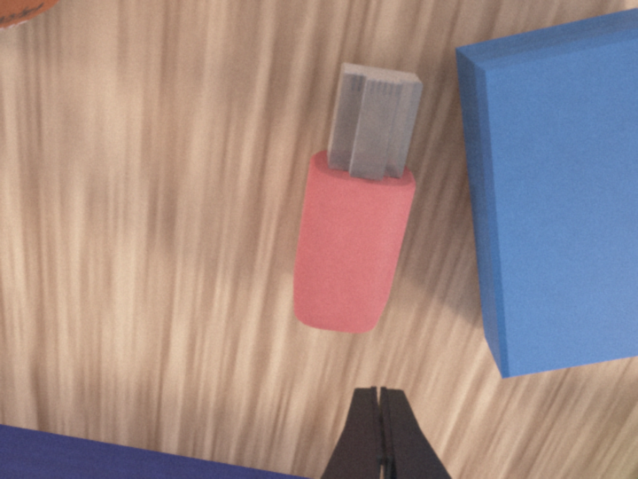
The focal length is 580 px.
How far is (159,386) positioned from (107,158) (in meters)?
0.051

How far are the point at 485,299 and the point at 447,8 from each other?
2.01 inches

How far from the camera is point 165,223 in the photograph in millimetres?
105

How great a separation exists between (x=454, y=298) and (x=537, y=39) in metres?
0.050

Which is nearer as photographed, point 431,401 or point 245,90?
point 245,90

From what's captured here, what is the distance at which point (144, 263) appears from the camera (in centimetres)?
10.9

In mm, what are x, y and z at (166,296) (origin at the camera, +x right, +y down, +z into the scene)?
(-30, 11, 113)

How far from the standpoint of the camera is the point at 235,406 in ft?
0.413

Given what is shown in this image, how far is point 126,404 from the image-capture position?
12.5cm

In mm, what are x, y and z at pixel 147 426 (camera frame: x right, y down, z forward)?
(-38, 41, 128)

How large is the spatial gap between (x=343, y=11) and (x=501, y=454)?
103 mm

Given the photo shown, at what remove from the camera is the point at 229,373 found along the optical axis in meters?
0.122

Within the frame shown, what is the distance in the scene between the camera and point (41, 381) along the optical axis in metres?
0.122

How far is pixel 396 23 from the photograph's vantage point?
8.9cm

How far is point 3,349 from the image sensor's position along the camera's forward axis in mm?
118

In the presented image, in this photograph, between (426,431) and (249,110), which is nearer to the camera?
(249,110)

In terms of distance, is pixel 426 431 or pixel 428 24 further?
pixel 426 431
